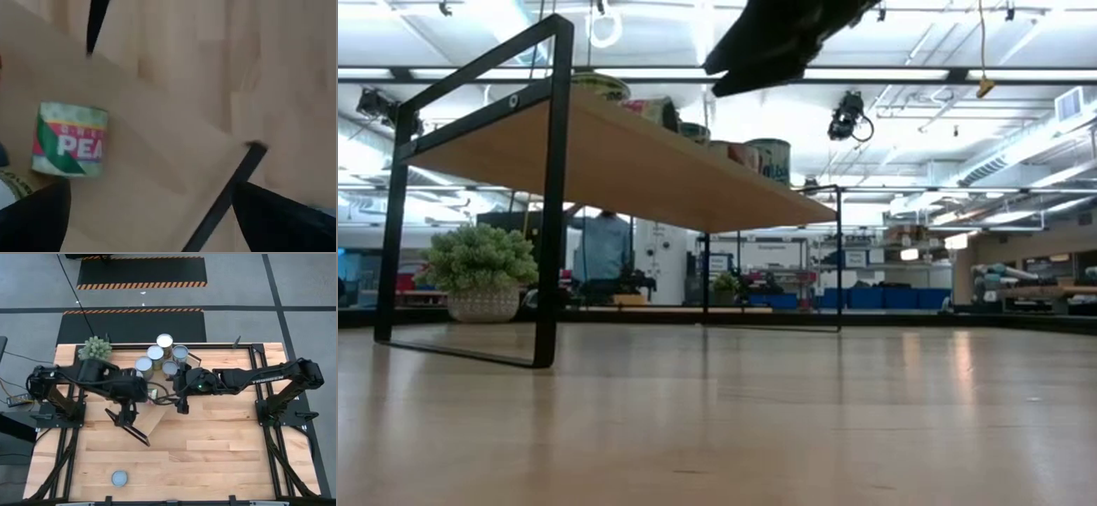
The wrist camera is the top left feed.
- Lateral offset direction of the green-labelled can at pixel 71,140 relative to the TCP: left or right?
- left
- How far past the fingertips, in the pointing direction, is the green-labelled can at pixel 71,140 in inches? Roughly is fine.
- 4 inches
